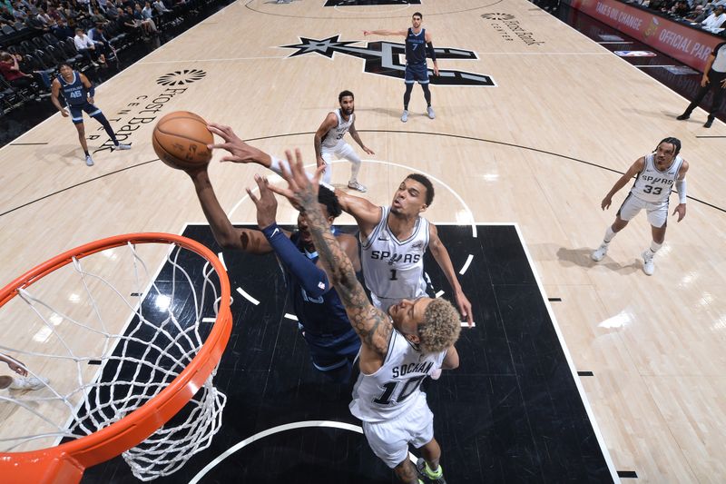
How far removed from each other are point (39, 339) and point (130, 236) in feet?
8.50

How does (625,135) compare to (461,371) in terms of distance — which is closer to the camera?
(461,371)

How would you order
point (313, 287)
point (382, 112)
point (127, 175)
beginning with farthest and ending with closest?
point (382, 112), point (127, 175), point (313, 287)

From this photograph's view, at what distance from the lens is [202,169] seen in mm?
2512

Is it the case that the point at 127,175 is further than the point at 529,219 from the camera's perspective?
Yes

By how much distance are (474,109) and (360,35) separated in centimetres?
669

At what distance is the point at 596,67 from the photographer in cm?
1066

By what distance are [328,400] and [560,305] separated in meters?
2.69

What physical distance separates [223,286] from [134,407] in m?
1.73

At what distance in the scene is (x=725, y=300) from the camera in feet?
14.7

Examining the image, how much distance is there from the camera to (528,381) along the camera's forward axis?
3723 millimetres

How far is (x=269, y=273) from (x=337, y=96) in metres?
5.79

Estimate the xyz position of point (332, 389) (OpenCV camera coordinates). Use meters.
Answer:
(-0.28, 1.33, 3.70)

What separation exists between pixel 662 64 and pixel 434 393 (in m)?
11.9

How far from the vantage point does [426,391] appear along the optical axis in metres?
3.66

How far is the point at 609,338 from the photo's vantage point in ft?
13.5

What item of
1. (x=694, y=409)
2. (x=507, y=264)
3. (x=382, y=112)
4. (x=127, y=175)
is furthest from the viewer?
(x=382, y=112)

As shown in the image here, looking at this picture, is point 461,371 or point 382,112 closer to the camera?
point 461,371

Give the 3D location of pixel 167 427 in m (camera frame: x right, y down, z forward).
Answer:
(-1.69, 1.60, 3.54)

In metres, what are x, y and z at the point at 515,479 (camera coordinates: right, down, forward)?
(1.17, 1.81, 3.11)

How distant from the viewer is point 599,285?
470cm

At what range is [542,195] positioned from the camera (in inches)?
240

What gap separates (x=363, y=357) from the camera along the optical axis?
2.17 metres
